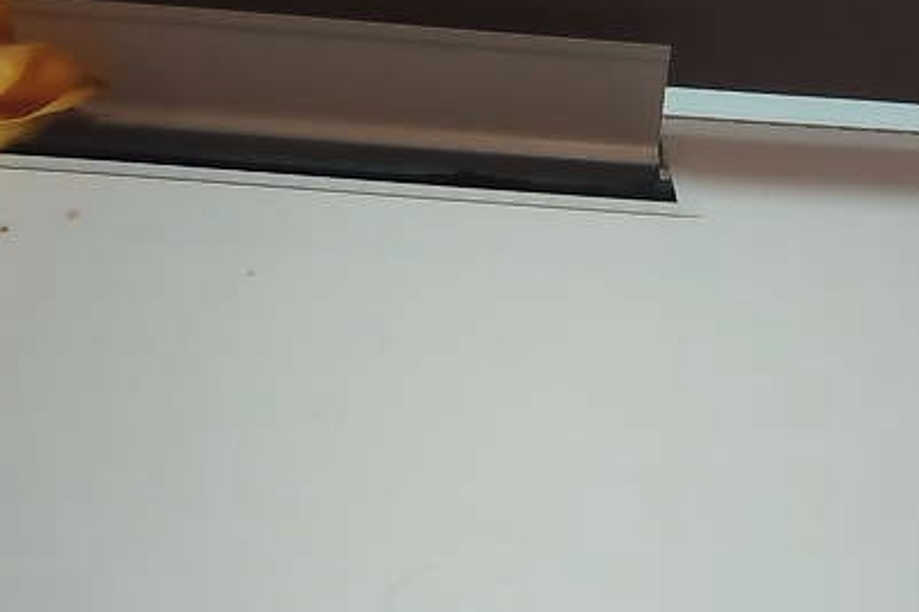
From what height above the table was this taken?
~21.1 cm

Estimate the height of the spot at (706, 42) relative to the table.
~5.3 cm

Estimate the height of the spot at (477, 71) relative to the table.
~3.6 cm

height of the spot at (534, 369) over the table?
~0.0 cm

